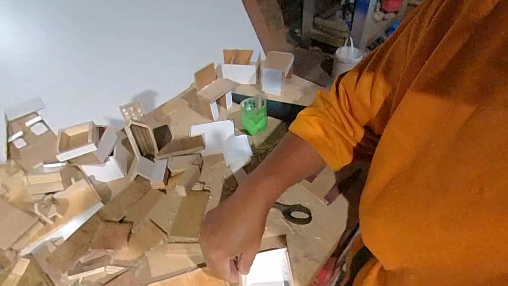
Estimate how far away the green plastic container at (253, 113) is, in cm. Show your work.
Opposite edges: (251, 97), (253, 136)
Physical span ≈ 8.7 cm
Span in pixels = √((253 - 251)² + (136 - 97)²) = 39 px
Focal length ≈ 280 px
Distance = focal length · physical span / span in pixels = 280 · 8.7 / 39 = 62.5 cm
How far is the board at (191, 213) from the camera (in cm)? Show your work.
Opposite edges: (195, 190), (181, 242)
Physical span ≈ 9.6 cm
Span in pixels = √((195 - 181)² + (242 - 190)²) = 54 px
Distance = focal length · physical span / span in pixels = 280 · 9.6 / 54 = 49.8 cm
